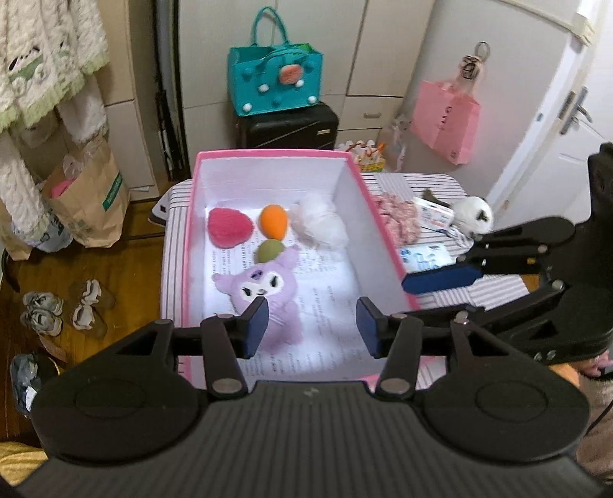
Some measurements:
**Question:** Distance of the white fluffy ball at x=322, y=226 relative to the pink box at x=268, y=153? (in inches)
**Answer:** 4.6 inches

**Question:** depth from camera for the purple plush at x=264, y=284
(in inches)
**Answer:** 12.1 inches

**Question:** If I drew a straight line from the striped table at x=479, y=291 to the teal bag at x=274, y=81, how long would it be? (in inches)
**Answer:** 31.2 inches

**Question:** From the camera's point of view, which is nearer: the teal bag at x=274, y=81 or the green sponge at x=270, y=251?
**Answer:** The green sponge

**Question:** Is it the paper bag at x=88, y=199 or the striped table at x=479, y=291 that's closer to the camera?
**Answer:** The striped table

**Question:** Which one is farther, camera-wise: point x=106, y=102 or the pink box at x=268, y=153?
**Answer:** Point x=106, y=102

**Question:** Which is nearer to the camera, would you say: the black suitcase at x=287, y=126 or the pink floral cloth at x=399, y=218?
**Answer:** The pink floral cloth

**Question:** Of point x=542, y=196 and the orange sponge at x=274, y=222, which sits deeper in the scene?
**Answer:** Point x=542, y=196

